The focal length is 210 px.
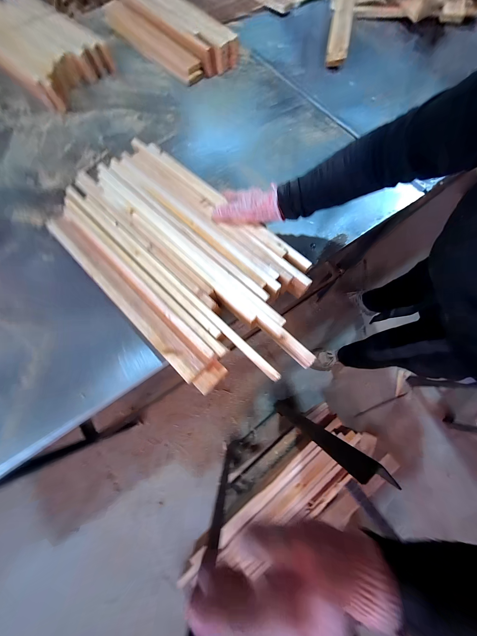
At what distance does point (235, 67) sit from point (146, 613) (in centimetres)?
197.6

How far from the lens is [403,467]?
32.00 inches

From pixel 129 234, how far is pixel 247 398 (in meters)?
0.902

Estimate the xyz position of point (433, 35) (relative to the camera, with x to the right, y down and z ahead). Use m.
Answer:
(0.673, -0.978, 0.711)

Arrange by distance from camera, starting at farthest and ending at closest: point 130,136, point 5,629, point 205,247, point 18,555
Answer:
point 18,555 > point 5,629 > point 130,136 > point 205,247

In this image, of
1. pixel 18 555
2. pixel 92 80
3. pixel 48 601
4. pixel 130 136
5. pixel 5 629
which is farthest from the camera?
pixel 18 555

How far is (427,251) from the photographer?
1.066 metres

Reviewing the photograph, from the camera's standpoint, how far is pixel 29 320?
448mm

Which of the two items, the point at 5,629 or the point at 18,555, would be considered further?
the point at 18,555

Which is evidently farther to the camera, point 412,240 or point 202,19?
point 412,240

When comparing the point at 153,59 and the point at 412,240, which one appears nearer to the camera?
the point at 153,59

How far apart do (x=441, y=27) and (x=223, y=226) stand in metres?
1.126

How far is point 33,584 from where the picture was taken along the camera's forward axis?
3.191 ft

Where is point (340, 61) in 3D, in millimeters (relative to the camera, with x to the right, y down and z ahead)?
(320, -806, 647)

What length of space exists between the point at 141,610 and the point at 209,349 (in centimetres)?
121.0

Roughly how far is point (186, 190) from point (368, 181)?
35.7 centimetres

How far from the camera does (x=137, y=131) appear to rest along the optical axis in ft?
1.971

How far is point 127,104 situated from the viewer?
626mm

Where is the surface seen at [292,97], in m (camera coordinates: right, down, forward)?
(0.161, -0.653, 0.610)

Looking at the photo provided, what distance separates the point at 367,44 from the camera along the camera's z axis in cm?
70.6

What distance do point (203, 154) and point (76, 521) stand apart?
4.878ft

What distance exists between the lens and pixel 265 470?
1.881 ft

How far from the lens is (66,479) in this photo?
34.88 inches
